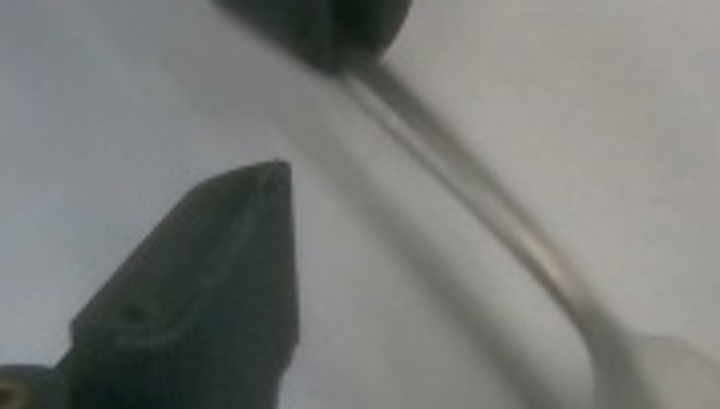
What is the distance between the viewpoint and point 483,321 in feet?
0.509

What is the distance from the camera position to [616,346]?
153mm

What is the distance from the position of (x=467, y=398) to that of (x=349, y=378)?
20 mm

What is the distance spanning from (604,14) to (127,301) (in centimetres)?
14.2

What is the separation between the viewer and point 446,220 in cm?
16.4

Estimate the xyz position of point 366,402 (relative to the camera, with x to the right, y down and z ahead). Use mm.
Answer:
(2, 33, 149)

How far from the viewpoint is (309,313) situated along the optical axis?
6.15 inches

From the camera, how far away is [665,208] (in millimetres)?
165

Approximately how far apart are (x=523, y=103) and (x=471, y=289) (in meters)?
0.042

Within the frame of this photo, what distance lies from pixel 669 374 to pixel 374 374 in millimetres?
52

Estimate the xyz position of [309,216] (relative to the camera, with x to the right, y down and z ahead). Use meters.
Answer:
(-0.009, 0.002, 0.165)

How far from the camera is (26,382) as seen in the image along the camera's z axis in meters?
0.070

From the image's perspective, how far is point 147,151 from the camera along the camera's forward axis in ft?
0.561

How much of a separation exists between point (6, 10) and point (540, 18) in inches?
4.32

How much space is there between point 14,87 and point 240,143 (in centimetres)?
4.5

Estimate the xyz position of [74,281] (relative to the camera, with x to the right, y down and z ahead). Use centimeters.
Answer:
(-4.8, 1.3, 16.0)

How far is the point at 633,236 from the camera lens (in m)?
0.162

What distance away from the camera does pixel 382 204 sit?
166mm
